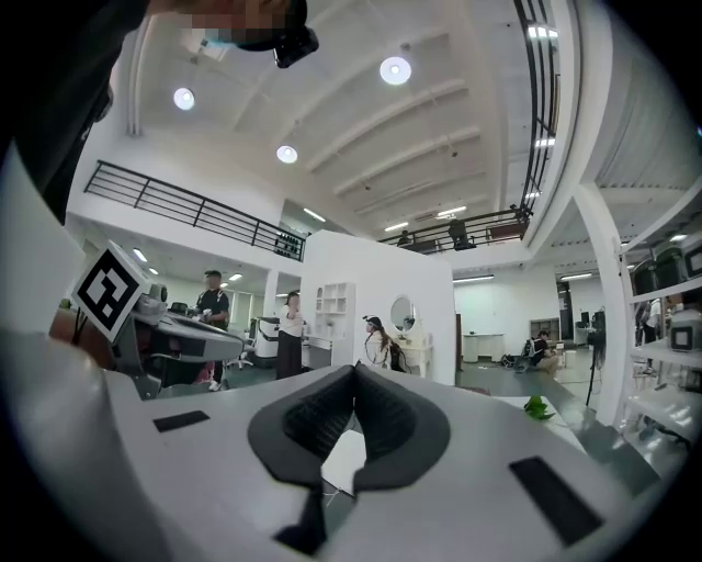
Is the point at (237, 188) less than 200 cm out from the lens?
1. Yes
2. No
2
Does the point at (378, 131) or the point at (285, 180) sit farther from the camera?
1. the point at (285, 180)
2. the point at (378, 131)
1
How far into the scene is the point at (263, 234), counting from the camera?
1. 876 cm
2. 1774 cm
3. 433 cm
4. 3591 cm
3
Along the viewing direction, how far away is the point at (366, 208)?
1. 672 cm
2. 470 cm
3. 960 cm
1
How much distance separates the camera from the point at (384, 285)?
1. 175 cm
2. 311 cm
2
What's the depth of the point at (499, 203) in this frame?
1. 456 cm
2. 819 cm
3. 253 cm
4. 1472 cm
1
